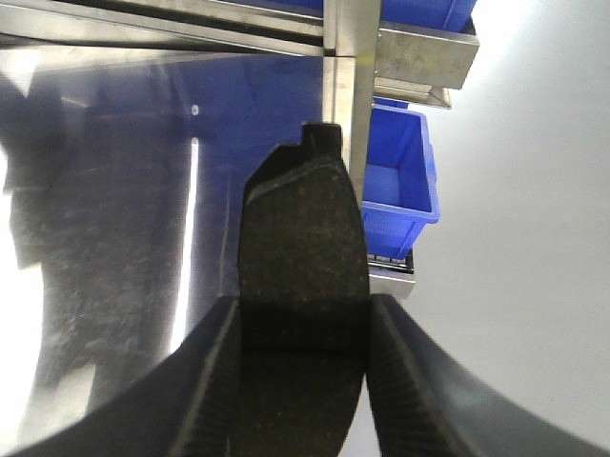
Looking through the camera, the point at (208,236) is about 39 centimeters away.
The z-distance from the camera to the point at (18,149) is 46 centimeters.
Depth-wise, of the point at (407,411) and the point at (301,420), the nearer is the point at (407,411).
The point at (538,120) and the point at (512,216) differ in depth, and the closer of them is the point at (512,216).
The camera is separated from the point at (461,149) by 170 centimeters.
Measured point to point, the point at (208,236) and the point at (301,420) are 27 centimeters apart.
